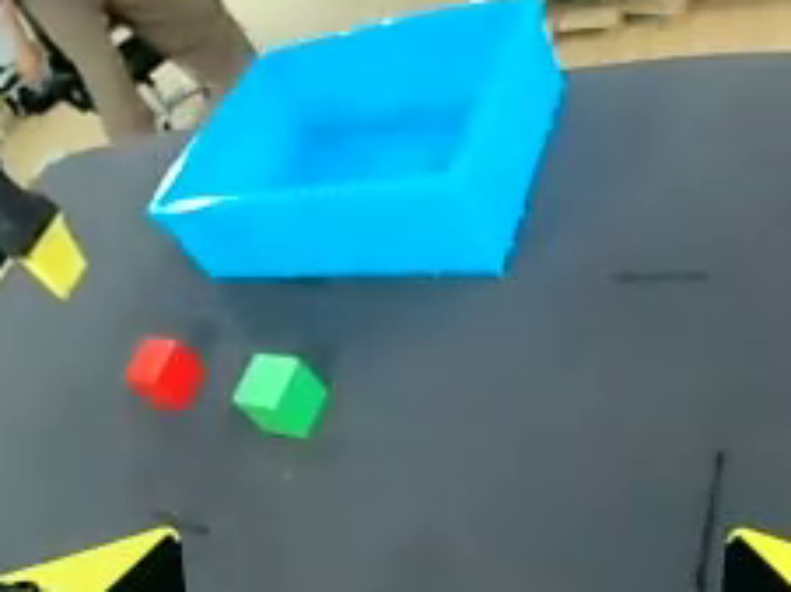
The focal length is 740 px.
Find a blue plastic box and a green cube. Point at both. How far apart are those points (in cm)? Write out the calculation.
Blue plastic box: at (372, 152), depth ~ 50.7 cm
Green cube: at (281, 390), depth ~ 35.2 cm
Offset across the image ~ 14.6 cm
Depth offset = 50.7 - 35.2 = 15.5 cm
Straight-line distance = sqrt(offset across the image**2 + depth offset**2) = sqrt(14.6**2 + 15.5**2) = 21.3 cm
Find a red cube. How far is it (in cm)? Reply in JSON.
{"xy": [162, 366], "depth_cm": 40.4}
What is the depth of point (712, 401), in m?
0.295
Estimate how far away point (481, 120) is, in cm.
35.7
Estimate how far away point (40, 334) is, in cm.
53.7
